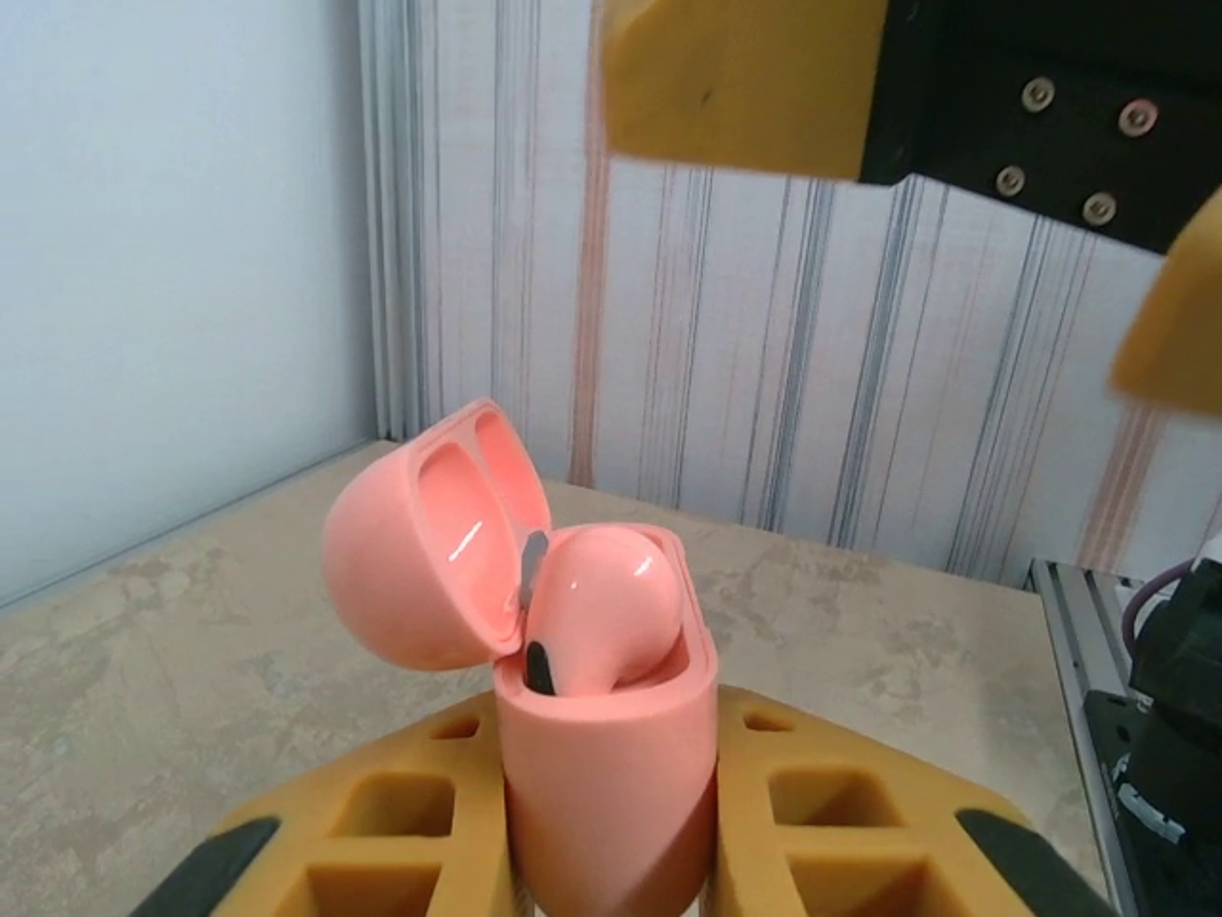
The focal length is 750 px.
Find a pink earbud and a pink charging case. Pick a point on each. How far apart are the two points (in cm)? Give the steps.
Pink earbud: at (604, 600), depth ≈ 7.1 cm
Pink charging case: at (608, 772), depth ≈ 6.5 cm
Offset in the image plane ≈ 1.4 cm
Depth offset = 7.1 − 6.5 = 0.6 cm
Distance = √(offset in the image plane² + depth offset²) = √(1.4² + 0.6²) = 1.5 cm
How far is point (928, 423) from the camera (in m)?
0.714
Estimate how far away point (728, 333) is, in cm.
76.4
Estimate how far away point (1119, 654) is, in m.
0.575
